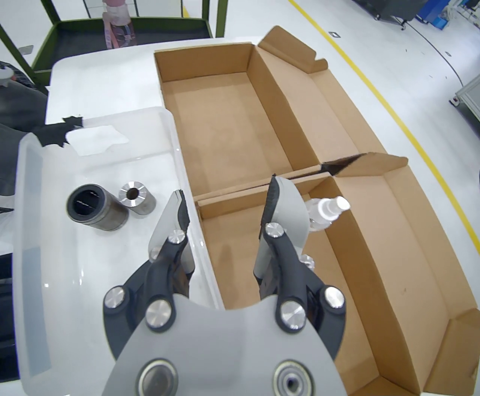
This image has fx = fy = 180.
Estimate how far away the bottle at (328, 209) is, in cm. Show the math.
Physical size ≈ 3.1 cm
Edge pixels: (326, 198), (331, 224)
Size in the image = √((331 − 326)² + (224 − 198)²) = 26 px
Depth = focal length × physical size / size in the image = 180 × 3.1 / 26 = 21.5 cm
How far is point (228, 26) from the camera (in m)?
1.524
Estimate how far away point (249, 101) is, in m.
0.400
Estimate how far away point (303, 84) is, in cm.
41.3
